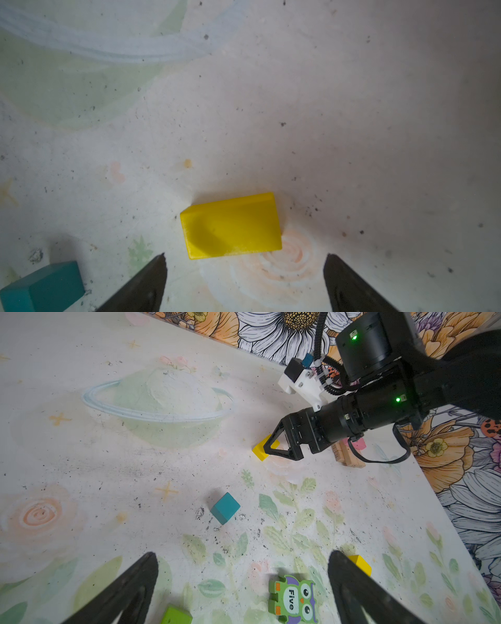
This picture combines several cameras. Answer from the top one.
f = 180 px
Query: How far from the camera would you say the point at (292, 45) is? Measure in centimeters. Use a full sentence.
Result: The range from the camera to the point at (292, 45) is 10.5cm.
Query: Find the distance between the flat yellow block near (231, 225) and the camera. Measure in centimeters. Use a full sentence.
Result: The z-distance from the camera to the flat yellow block near (231, 225) is 10.7cm.
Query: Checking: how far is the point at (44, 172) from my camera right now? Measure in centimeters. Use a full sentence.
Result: The distance from the camera to the point at (44, 172) is 14.6cm.
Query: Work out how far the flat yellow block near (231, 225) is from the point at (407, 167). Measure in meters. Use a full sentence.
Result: In the real scene, the flat yellow block near (231, 225) and the point at (407, 167) are separated by 0.107m, point to point.
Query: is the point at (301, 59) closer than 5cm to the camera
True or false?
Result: False
